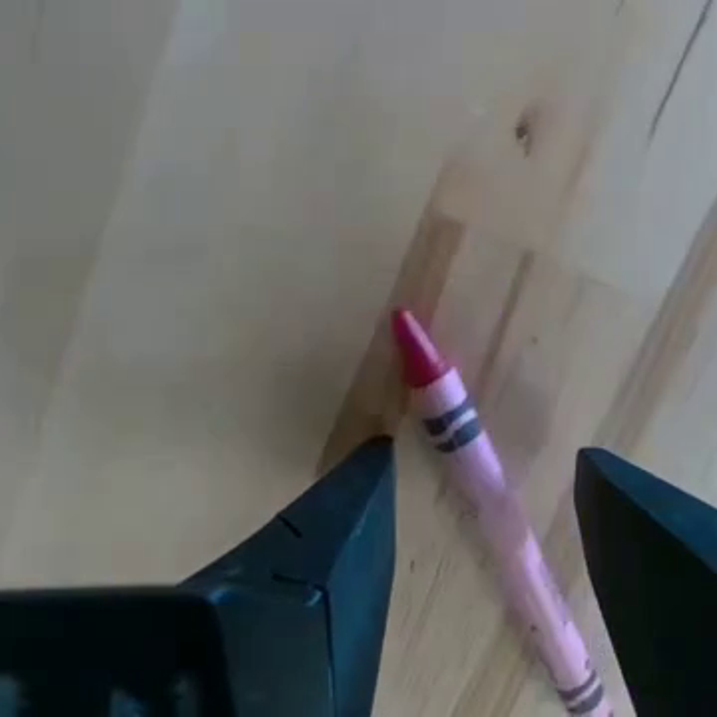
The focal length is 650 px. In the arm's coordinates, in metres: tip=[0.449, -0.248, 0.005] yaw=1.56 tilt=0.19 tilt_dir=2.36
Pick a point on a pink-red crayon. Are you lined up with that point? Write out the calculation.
Pink-red crayon: at (451, 419)
Where the gripper would land: (498, 459)
Offset right in the picture ≈ -0.009 m
Offset up in the picture ≈ 0.008 m
Picture right, in the arm's axes = (cos(yaw), sin(yaw)) = (cos(1.56), sin(1.56)) = (0.011, 1.000)
Picture up, in the arm's axes = (-sin(yaw), cos(yaw)) = (-1.000, 0.011)
Move = offset right * picture right + offset up * picture up = -0.009 * (0.011, 1.000) + 0.008 * (-1.000, 0.011) = (-0.008, -0.009) m
Target = tip + move = (0.449, -0.248) + (-0.008, -0.009) = (0.441, -0.257) m
Length of the move = sqrt((-0.008)^2 + (-0.009)^2) = 0.012 m
Lined up (within 0.02 m)? 0.012 < 0.02, so yes
